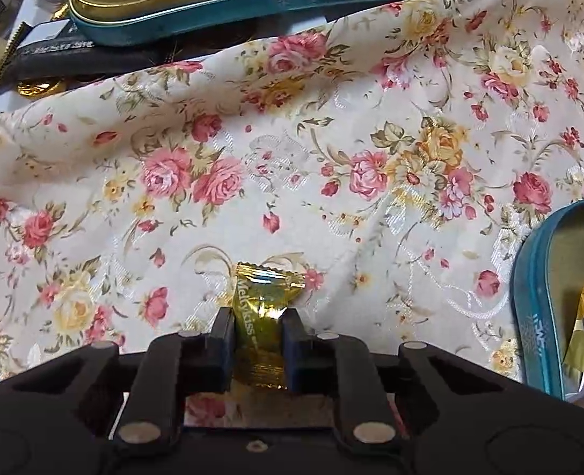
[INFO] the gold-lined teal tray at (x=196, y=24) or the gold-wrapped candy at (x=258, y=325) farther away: the gold-lined teal tray
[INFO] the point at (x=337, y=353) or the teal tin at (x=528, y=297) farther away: the teal tin at (x=528, y=297)
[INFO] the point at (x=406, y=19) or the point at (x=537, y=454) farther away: the point at (x=406, y=19)
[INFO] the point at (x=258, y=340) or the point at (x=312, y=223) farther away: the point at (x=312, y=223)
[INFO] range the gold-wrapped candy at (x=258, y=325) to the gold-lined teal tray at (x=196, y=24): 0.15 metres
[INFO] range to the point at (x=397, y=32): 0.18 metres
